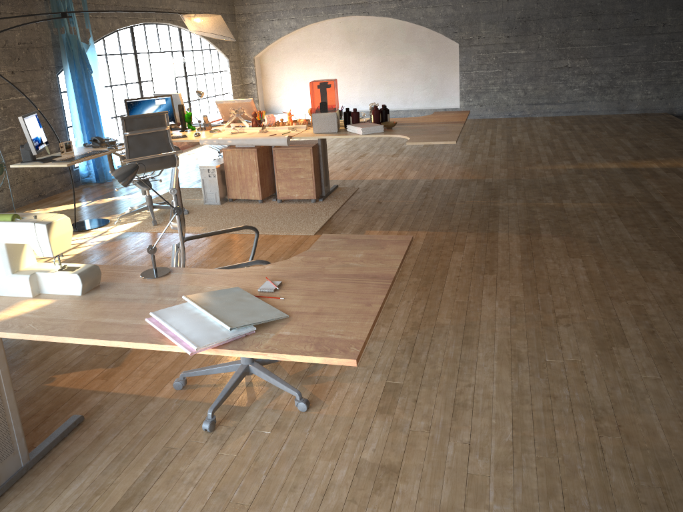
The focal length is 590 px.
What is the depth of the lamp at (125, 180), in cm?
206.7
